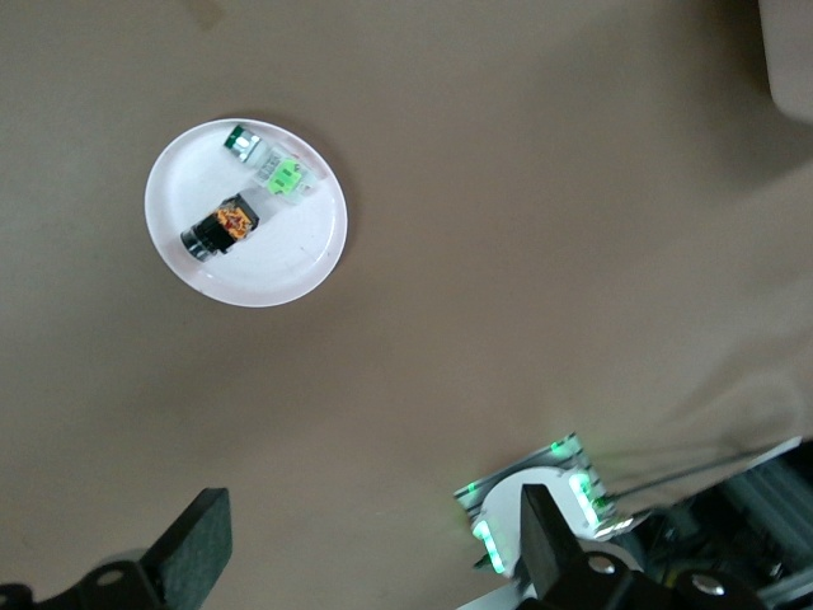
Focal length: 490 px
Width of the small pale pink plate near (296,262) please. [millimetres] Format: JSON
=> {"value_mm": 186}
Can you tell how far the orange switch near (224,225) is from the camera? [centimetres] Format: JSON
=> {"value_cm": 45.4}
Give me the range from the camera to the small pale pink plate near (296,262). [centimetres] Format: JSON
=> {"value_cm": 51.2}
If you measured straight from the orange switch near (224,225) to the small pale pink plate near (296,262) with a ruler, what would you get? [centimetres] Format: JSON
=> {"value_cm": 8.4}
